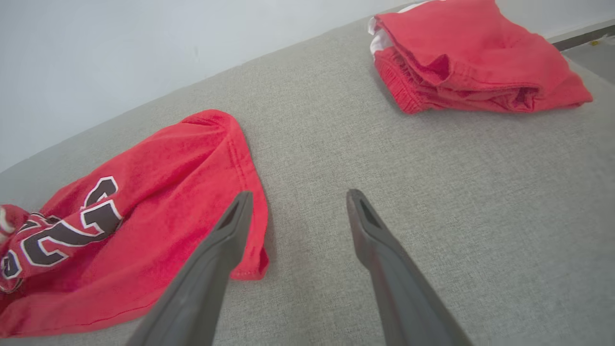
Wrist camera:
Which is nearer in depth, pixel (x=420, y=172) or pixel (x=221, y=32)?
Pixel (x=420, y=172) is nearer the lens.
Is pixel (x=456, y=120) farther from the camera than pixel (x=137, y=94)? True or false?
false
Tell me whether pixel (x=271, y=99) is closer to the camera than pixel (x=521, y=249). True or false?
false
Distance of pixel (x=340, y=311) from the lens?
I'd estimate 15.9 cm.
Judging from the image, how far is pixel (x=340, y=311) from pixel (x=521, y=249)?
12.7 cm
